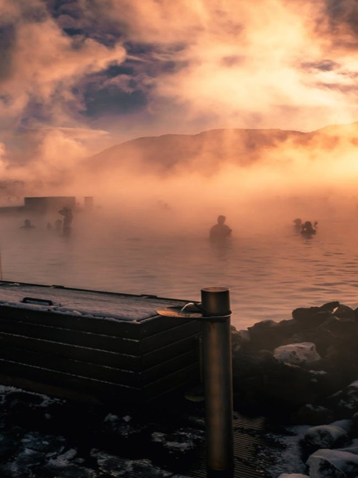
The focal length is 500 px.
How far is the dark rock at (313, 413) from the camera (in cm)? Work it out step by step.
Opposite edges: (293, 416), (332, 418)
True span ≈ 34.1 cm
Span in pixels = √((332 − 293)² + (418 − 416)²) = 39 px
Depth = focal length × true span ÷ span in pixels = 500 × 34.1 ÷ 39 = 437.2 cm
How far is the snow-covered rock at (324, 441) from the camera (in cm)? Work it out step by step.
Opposite edges: (300, 446), (347, 432)
True span ≈ 38.7 cm
Span in pixels = √((347 − 300)² + (446 − 432)²) = 49 px
Depth = focal length × true span ÷ span in pixels = 500 × 38.7 ÷ 49 = 394.9 cm
